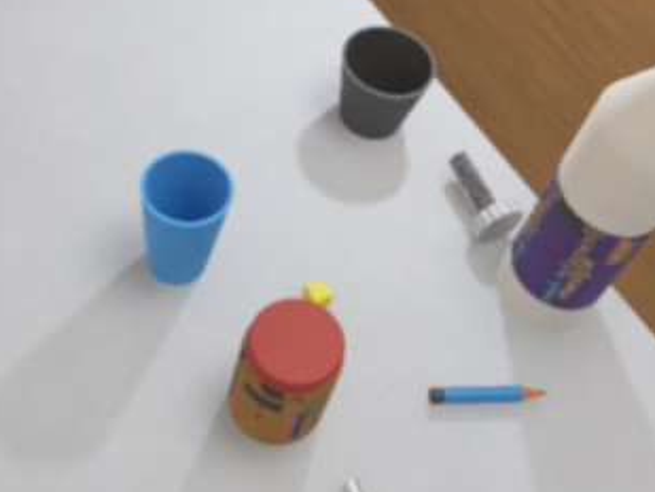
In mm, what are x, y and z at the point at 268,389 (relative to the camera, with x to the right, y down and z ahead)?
(-39, 96, 712)

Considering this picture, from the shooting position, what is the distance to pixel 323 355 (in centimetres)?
71.4

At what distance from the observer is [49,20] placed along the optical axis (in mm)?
960

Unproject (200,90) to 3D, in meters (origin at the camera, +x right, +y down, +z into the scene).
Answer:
(-0.117, -0.144, 0.949)

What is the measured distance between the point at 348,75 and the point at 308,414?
12.12 inches

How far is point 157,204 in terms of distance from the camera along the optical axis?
2.665ft

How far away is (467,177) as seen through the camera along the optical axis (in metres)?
0.914

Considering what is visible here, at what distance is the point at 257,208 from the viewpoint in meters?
0.891

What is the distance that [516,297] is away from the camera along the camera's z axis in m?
0.865

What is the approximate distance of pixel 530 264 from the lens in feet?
2.716

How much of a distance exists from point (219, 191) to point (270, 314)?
0.404 ft

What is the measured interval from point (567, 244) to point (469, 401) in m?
0.148

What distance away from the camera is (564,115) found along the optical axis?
1.410 metres
